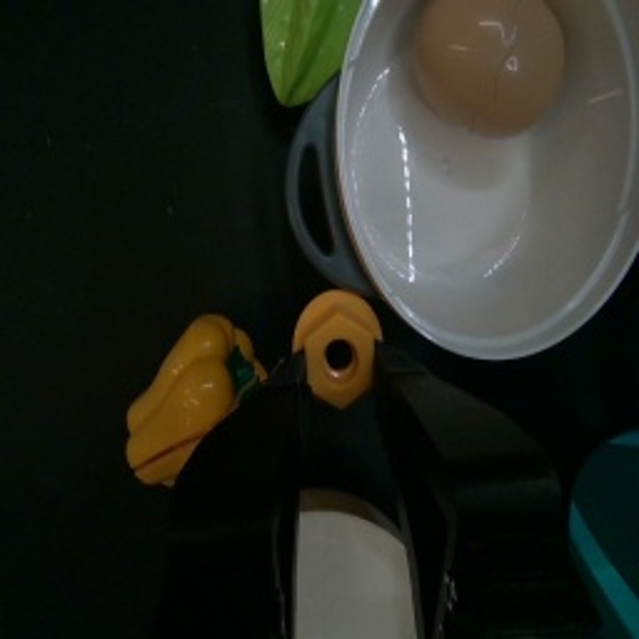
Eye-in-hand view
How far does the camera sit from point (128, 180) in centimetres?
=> 19
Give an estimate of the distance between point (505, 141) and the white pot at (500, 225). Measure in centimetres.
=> 3
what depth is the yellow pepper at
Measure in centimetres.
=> 16
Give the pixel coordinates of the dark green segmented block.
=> Dark green segmented block not visible.
